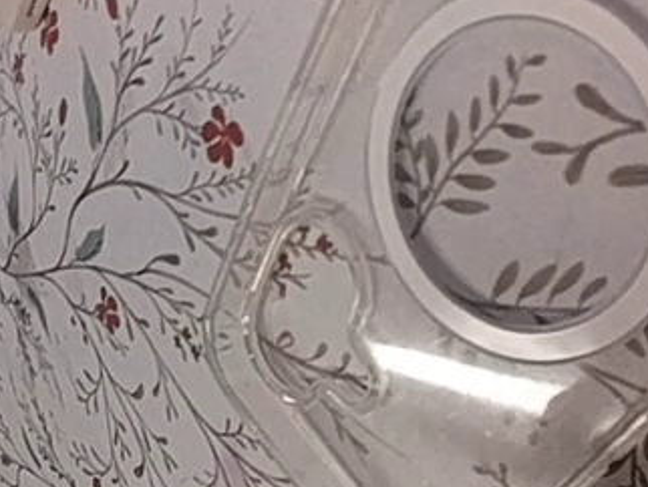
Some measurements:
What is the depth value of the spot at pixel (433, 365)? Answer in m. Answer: 0.115 m
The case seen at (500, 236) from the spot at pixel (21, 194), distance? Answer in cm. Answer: 21.3 cm
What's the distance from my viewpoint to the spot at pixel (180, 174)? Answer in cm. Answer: 16.4 cm
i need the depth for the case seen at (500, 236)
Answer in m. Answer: 0.101 m
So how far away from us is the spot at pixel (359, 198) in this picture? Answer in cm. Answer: 12.1 cm
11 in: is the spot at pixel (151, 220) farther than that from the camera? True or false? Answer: false
